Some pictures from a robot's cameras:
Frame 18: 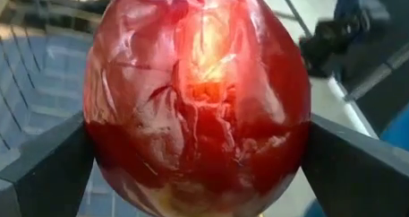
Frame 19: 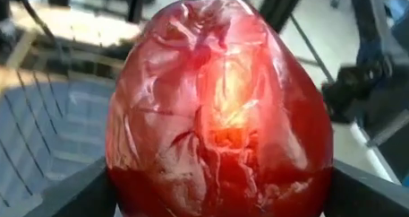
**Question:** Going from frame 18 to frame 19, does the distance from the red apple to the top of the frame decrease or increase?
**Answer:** Increase.

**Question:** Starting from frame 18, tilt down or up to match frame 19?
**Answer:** Up.

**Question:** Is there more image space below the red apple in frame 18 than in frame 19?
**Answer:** Yes.

